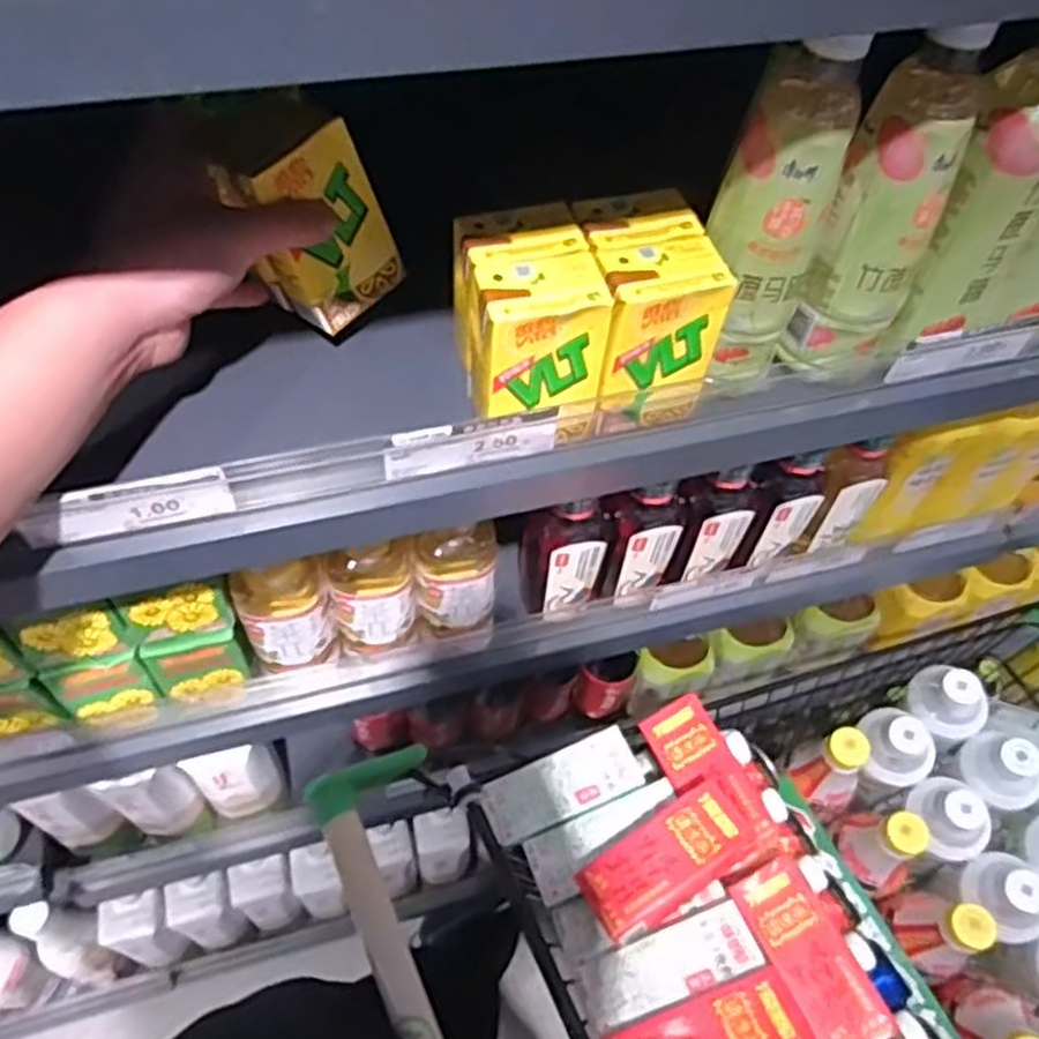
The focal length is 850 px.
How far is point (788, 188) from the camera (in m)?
0.427
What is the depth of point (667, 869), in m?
0.608
